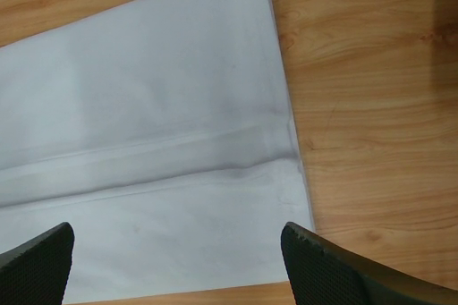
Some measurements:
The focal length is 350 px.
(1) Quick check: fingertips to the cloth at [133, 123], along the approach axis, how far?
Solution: Approximately 13.7 cm.
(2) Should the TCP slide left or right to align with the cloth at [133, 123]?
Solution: I'd say left.
